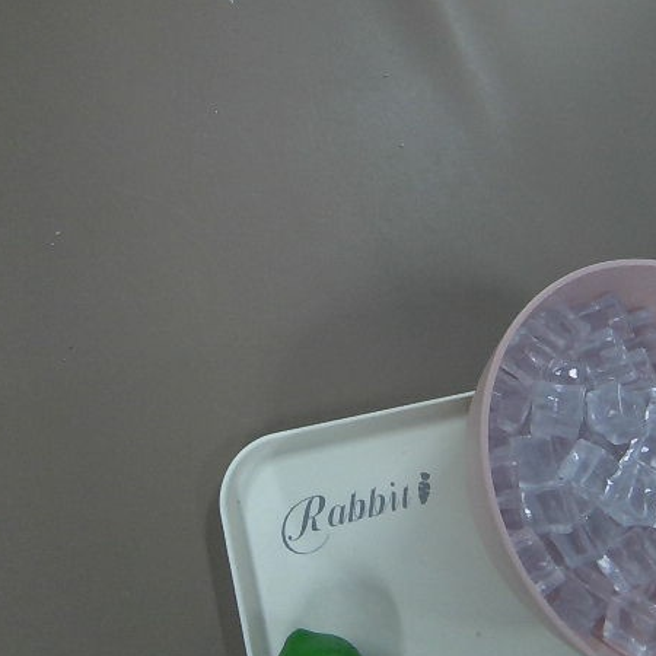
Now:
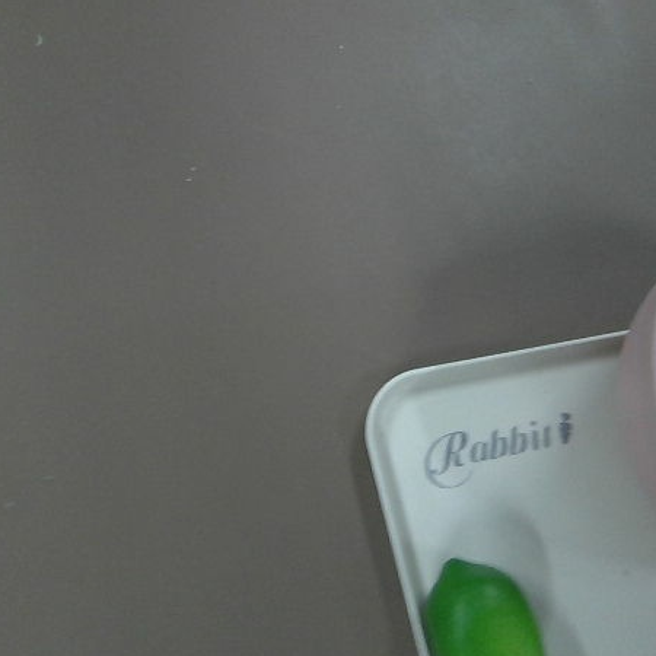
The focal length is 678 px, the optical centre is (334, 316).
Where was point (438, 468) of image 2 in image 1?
[294, 534]
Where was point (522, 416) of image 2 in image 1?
[381, 477]
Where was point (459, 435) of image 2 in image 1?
[318, 498]
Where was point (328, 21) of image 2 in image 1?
[202, 86]
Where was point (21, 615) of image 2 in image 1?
out of view
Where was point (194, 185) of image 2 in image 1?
[55, 248]
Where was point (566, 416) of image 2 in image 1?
[425, 475]
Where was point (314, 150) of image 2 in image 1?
[181, 212]
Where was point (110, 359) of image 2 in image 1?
out of view
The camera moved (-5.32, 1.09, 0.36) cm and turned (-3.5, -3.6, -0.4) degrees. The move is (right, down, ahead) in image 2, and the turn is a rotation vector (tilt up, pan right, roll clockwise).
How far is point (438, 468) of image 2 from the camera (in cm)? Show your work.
Match in image 1: (294, 534)
Lens distortion: small
With the camera's turn undone = (294, 534) rotated by (3.5, 3.6, 0.4) degrees = (336, 489)
Disparity in x = 336 − 438 = -102 px
Pixels from centre = 336 − 334 = 2 px
Depth = (focal length × move right − pixels from centre × move ahead) ÷ disparity = (678 × (-5.32) − 2 × 0.36) ÷ (-102) = (-3606.96 − 0.72) ÷ (-102) = -3607.68 ÷ (-102) = 35.4 cm
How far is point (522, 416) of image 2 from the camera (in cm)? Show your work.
Match in image 1: (381, 477)
Lens distortion: small
With the camera's turn undone = (381, 477) rotated by (3.5, 3.6, 0.4) degrees = (422, 435)
Disparity in x = 422 − 522 = -100 px
Pixels from centre = 422 − 334 = 88 px
Depth = (focal length × move right − pixels from centre × move ahead) ÷ disparity = (678 × (-5.32) − 88 × 0.36) ÷ (-100) = (-3606.96 − 31.68) ÷ (-100) = -3638.64 ÷ (-100) = 36.4 cm
